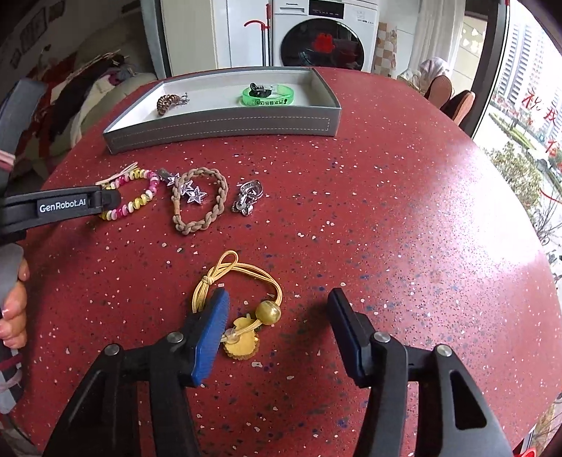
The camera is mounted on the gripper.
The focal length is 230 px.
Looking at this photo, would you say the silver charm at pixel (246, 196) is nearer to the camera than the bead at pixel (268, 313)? no
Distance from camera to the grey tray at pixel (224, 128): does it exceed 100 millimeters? yes
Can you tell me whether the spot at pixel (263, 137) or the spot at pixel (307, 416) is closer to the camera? spot at pixel (307, 416)
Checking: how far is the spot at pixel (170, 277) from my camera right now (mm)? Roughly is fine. 133
